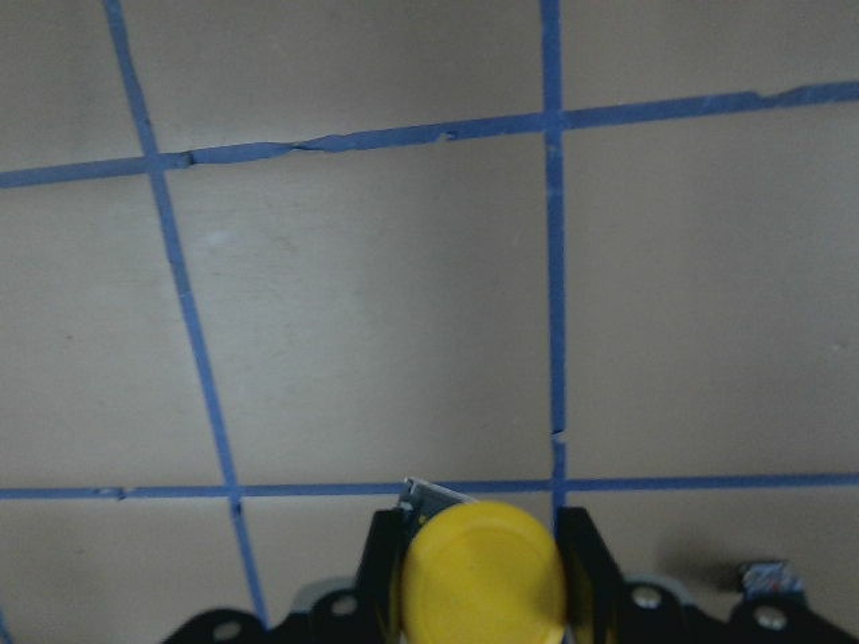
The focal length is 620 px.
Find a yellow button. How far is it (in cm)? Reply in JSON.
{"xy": [481, 566], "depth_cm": 14.3}
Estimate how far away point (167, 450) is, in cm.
45.9
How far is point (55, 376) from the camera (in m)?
0.44
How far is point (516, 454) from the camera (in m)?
0.42
